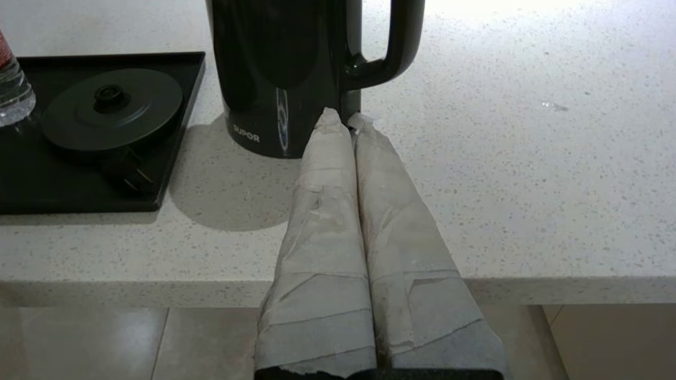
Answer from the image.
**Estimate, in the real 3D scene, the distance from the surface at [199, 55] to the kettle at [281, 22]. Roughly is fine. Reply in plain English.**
Approximately 237 millimeters.

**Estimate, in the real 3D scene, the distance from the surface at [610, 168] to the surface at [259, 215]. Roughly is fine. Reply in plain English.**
Approximately 313 millimeters.

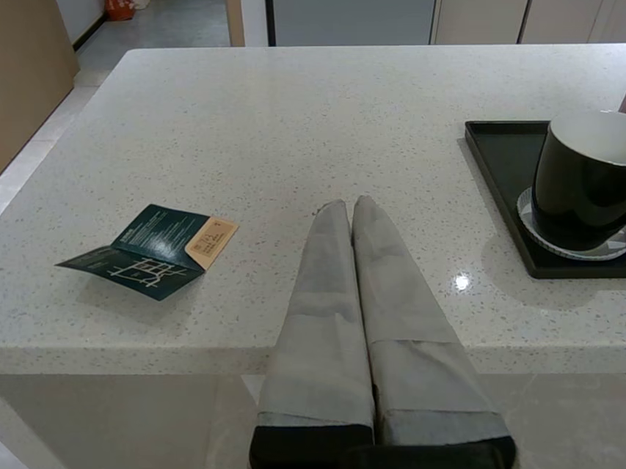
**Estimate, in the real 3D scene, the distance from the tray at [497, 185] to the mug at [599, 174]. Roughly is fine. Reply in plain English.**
Approximately 124 millimeters.

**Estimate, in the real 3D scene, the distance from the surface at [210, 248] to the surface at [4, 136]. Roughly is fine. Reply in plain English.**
Approximately 2184 millimeters.

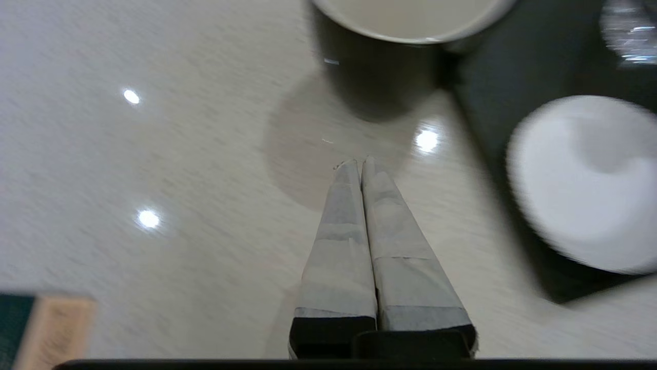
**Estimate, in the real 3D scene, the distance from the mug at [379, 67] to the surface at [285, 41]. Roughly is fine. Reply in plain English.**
Approximately 138 millimeters.

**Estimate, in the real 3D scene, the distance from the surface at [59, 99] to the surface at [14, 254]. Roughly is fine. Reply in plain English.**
Approximately 115 millimeters.

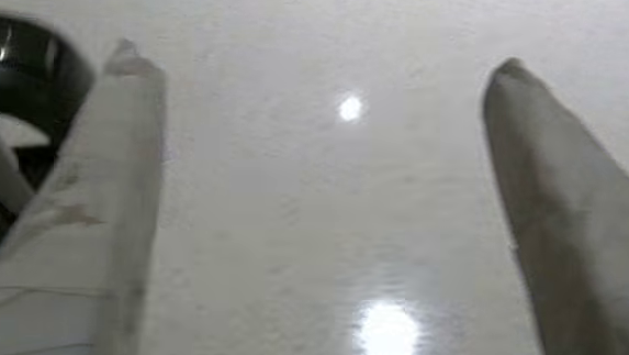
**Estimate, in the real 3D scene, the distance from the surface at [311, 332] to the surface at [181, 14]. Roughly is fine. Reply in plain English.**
Approximately 268 millimeters.

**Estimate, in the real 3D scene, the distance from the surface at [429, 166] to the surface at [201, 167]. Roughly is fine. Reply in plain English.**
Approximately 149 millimeters.

